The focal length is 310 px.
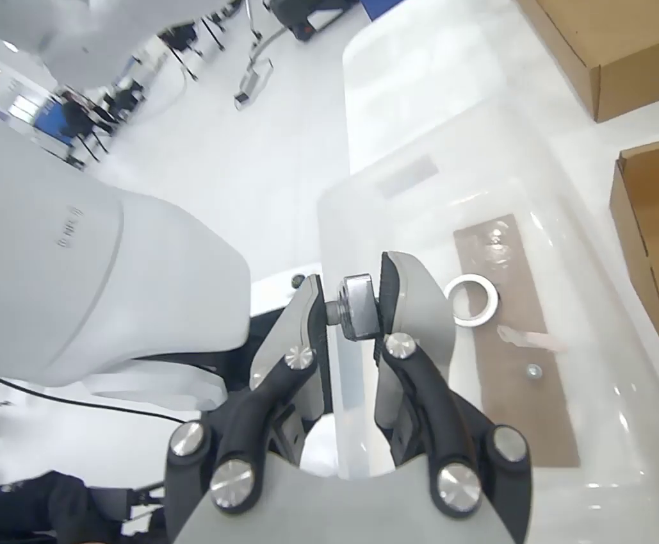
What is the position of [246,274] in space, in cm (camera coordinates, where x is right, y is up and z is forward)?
(-10.8, -0.3, 42.8)

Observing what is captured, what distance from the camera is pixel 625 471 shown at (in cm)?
18.4

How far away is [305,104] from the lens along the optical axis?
6.396ft

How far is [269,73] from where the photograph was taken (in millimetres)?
2363

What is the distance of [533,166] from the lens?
293 millimetres

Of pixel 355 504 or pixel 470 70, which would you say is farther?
pixel 470 70

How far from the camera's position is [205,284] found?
35.9 centimetres

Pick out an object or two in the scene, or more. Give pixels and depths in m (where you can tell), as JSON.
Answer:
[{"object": "brown liner", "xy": [524, 363], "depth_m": 0.242}, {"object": "white ring", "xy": [472, 300]}, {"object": "short grey bolt", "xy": [354, 316], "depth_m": 0.116}]

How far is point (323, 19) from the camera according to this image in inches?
82.60

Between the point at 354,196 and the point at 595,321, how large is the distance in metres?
0.24

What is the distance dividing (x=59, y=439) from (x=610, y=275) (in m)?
2.94

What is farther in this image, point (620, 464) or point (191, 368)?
point (191, 368)

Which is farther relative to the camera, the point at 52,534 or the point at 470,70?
the point at 52,534

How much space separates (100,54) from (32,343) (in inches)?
16.09

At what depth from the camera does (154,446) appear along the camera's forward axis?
1439mm

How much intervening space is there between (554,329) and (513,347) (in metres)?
0.03

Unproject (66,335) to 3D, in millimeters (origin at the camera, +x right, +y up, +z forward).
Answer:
(-235, -57, 271)

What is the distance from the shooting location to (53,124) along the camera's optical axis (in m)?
3.43
